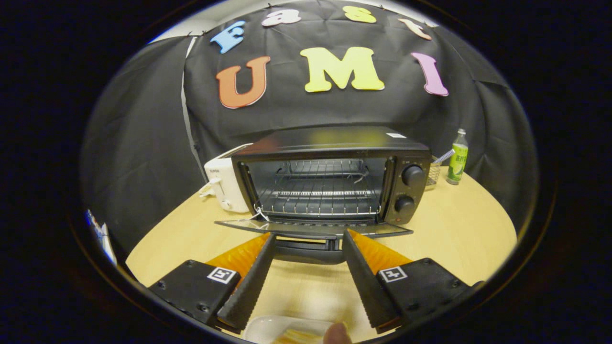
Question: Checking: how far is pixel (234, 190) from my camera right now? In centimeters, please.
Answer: 33.6 centimeters

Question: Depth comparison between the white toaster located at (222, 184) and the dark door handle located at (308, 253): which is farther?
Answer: the white toaster

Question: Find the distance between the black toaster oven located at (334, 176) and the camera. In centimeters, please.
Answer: 43.0 centimeters

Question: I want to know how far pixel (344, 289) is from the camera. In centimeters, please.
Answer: 16.8 centimeters

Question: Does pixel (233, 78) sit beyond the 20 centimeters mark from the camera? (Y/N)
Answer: Y

